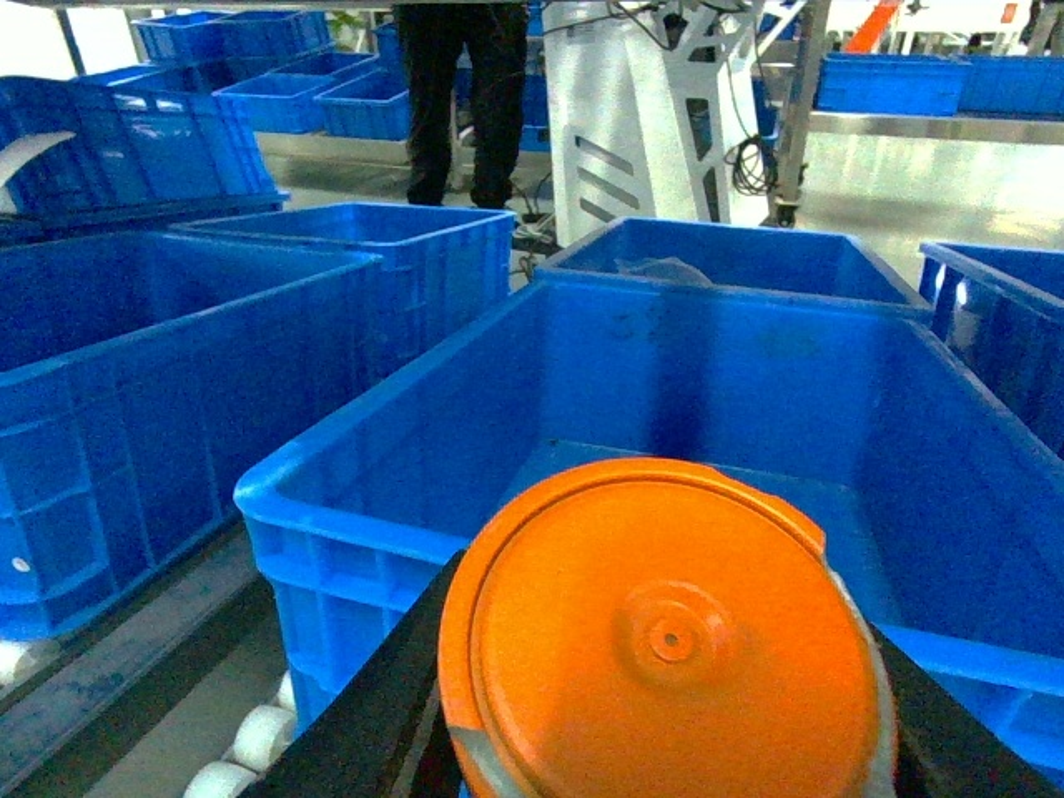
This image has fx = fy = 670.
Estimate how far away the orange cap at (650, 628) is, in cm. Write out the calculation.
Actual size ≈ 4.2 cm
Edges: (441, 628), (860, 628)
Size in pixels = 860 - 441 = 419 px
Distance from the camera = focal length × actual size / size in pixels = 670 × 4.2 / 419 = 6.7 cm
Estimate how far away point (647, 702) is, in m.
0.062
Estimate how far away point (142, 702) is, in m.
0.358
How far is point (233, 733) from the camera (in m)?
0.365
